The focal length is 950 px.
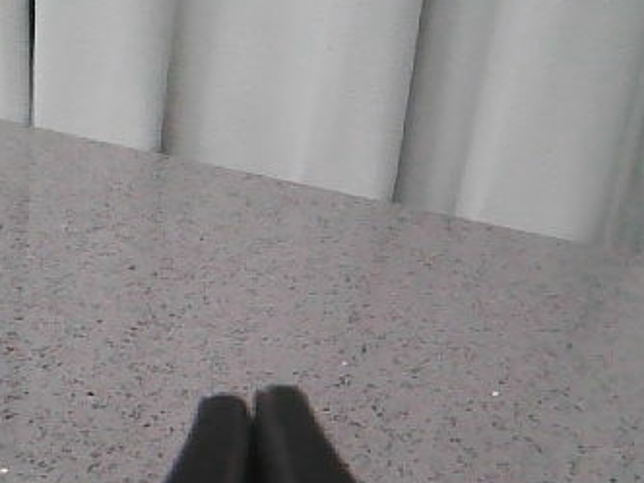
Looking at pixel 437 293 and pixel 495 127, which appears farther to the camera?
pixel 495 127

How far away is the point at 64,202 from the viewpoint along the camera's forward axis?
571 millimetres

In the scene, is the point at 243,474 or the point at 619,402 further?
the point at 619,402

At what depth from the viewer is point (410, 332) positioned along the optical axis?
0.508 meters

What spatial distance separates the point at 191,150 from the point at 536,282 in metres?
0.258

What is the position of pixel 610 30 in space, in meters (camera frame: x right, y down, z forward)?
(0.177, -0.130, 0.597)

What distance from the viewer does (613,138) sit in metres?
0.630

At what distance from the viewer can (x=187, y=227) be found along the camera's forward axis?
0.569 meters

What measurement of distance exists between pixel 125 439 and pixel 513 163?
34.7cm

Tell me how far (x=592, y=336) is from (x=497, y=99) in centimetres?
16.9

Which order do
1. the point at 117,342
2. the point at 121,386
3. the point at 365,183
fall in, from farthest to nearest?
the point at 365,183, the point at 117,342, the point at 121,386

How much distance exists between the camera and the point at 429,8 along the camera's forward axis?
61.9 cm

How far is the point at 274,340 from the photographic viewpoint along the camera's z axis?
0.477 m

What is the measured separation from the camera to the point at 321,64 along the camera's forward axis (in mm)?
621

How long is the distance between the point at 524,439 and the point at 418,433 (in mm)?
50

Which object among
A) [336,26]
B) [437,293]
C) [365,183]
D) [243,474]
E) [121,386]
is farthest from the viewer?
[365,183]

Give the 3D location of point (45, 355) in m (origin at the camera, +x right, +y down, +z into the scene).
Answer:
(-0.127, 0.053, 0.432)

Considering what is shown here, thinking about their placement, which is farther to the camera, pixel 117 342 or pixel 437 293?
pixel 437 293

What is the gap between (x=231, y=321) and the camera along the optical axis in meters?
0.486

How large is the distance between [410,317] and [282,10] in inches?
9.18

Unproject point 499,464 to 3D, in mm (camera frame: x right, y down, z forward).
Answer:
(76, 96, 423)

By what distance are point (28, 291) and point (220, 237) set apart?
13.0cm

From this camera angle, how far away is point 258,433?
0.101 meters
